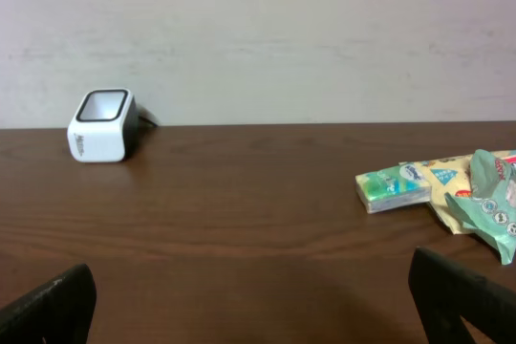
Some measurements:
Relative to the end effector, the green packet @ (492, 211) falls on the right.
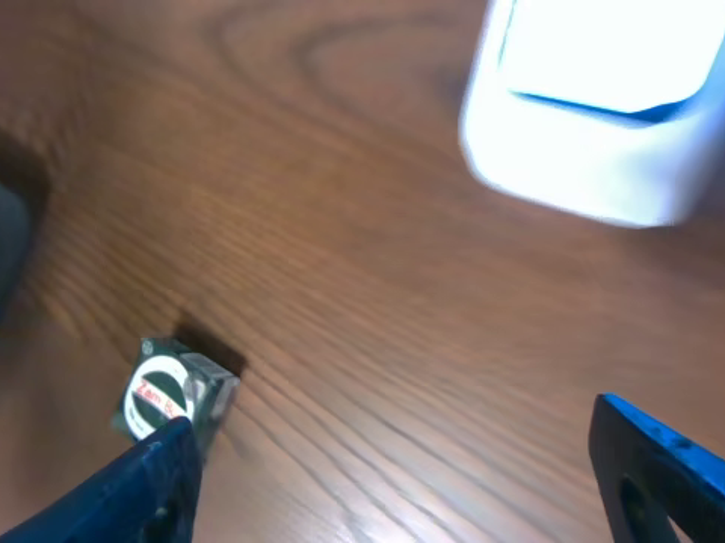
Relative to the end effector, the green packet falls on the left.
